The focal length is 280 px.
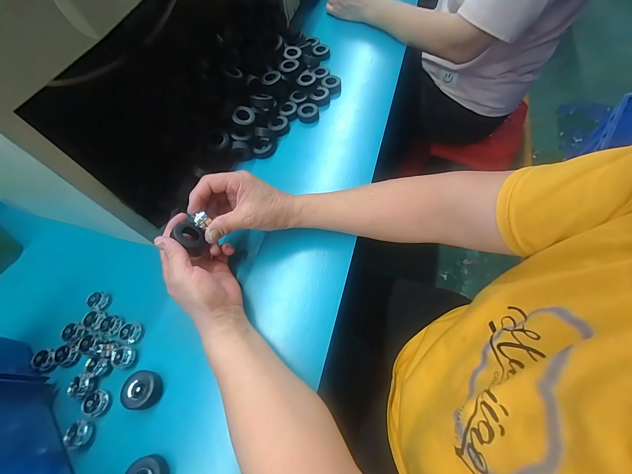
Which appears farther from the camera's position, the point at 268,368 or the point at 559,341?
the point at 268,368

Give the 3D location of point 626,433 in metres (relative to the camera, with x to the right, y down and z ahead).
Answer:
(0.153, 0.097, 0.139)

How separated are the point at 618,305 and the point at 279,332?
28.7 centimetres

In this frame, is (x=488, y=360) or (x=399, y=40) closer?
(x=488, y=360)

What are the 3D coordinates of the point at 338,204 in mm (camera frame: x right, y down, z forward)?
(28, -40, 349)

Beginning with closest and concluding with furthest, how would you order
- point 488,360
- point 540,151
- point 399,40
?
point 488,360 < point 399,40 < point 540,151

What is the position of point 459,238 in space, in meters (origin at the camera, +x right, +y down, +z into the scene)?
(0.171, 0.001, 0.335)

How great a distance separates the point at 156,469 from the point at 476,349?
33.4 cm

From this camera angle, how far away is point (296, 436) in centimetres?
24.1

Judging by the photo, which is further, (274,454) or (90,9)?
(90,9)

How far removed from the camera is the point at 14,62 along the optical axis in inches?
8.84

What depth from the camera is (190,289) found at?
0.923 feet

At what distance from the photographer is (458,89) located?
0.683 metres

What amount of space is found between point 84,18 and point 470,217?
0.441 metres

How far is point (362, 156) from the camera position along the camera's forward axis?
1.482 feet

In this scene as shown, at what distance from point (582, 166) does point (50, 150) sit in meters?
0.472

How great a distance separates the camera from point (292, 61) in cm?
53.5

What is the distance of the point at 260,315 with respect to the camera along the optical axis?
1.130 feet

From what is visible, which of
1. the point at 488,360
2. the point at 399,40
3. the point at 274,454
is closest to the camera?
the point at 274,454

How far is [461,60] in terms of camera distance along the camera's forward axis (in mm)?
554

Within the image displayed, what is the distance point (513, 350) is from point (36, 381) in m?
0.479

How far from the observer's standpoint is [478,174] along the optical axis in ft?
1.062

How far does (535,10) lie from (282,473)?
71.1 cm
